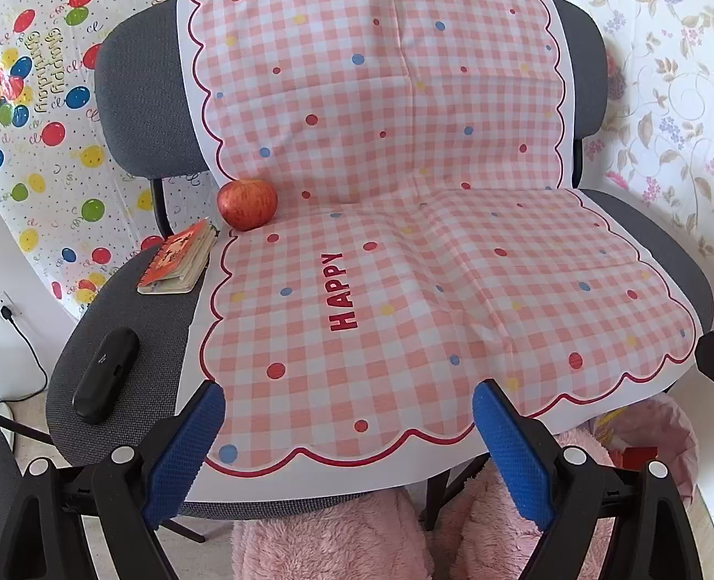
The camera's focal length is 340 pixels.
which nearer the small notebook at x=179, y=262 or the grey chair seat at x=141, y=336: grey chair seat
which nearer the black case at x=105, y=374 or pixel x=318, y=33: black case at x=105, y=374
which nearer pixel x=341, y=444 or the red apple at x=248, y=205: pixel x=341, y=444
which nearer pixel x=566, y=295 or pixel x=422, y=217: pixel x=566, y=295
which nearer pixel x=222, y=239 or pixel x=437, y=188: pixel x=222, y=239
estimated 3D distance, the grey chair seat at x=141, y=336 to the black case at x=105, y=374 (mm): 69
